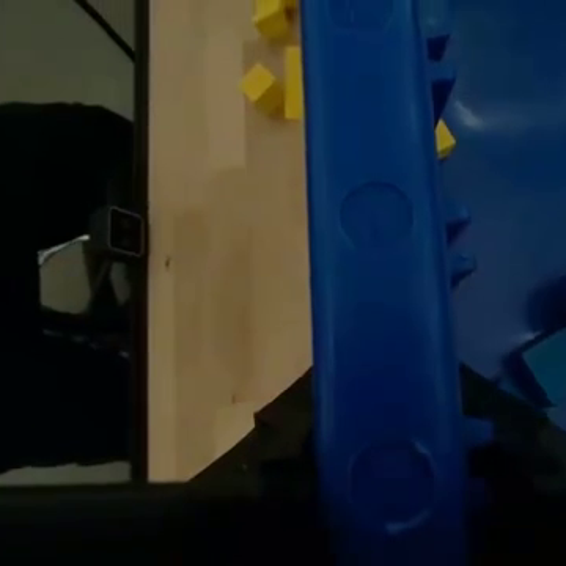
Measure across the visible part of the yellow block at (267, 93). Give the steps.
Physical size ≈ 4.4 cm
Opposite edges: (246, 72), (281, 106)
Size in pixels = √((281 − 246)² + (106 − 72)²) = 49 px
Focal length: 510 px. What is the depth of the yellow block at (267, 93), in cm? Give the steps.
Depth = focal length × physical size ÷ size in pixels = 510 × 4.4 ÷ 49 = 45.8 cm
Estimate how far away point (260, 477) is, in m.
0.059
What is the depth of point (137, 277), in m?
0.514
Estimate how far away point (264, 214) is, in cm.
48.2
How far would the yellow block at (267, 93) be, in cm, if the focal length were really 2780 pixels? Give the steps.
Depth = focal length × physical size ÷ size in pixels = 2780 × 4.4 ÷ 49 = 249.6 cm
